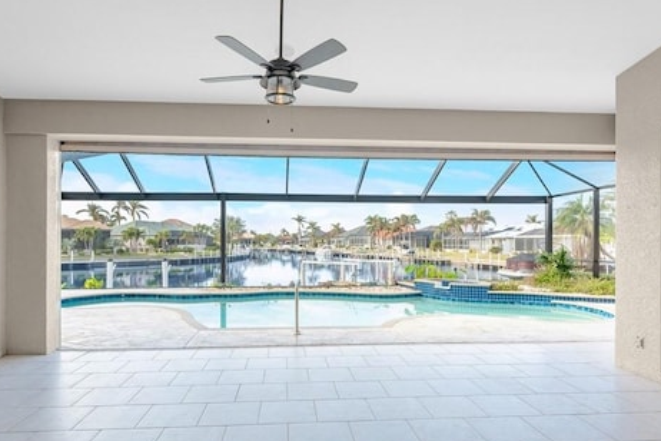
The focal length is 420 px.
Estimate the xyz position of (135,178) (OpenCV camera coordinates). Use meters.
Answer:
(-3.95, -0.84, 8.25)

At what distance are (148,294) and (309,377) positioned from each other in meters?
6.47

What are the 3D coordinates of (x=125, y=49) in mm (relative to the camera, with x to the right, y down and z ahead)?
(-1773, -1466, 3574)

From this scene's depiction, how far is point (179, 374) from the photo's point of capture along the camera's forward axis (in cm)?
385

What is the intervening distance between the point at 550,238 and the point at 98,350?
9704mm

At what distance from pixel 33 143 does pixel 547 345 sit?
6.48 m

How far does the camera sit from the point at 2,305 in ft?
14.7

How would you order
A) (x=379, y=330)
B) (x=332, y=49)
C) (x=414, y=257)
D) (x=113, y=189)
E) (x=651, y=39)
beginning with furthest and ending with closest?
(x=414, y=257) > (x=113, y=189) > (x=379, y=330) > (x=651, y=39) > (x=332, y=49)

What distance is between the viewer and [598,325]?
241 inches

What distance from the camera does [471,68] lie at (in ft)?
13.3

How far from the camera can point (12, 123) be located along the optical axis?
15.0 feet

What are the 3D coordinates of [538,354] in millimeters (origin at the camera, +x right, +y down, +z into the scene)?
(2319, 1503, 4678)

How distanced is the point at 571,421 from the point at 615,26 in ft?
9.97

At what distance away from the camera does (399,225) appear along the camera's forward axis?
428 inches

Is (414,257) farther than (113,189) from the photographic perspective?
Yes

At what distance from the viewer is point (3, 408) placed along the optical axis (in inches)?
118

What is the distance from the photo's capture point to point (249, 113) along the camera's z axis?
4888 millimetres

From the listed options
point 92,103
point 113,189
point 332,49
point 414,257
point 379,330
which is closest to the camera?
point 332,49

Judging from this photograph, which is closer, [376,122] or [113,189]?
[376,122]

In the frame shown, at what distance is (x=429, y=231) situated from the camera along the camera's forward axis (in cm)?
1081

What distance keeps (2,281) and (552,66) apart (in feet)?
20.3

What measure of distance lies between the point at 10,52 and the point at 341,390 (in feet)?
13.4
